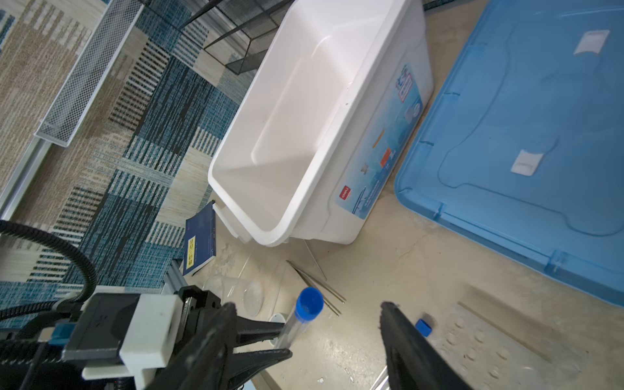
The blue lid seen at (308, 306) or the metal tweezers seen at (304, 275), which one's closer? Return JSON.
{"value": "blue lid"}
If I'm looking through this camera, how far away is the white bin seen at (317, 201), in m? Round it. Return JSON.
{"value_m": 0.24}
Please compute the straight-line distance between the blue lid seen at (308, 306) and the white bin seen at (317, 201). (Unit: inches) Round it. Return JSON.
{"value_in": 5}
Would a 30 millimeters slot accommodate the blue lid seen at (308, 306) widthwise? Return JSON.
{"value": true}
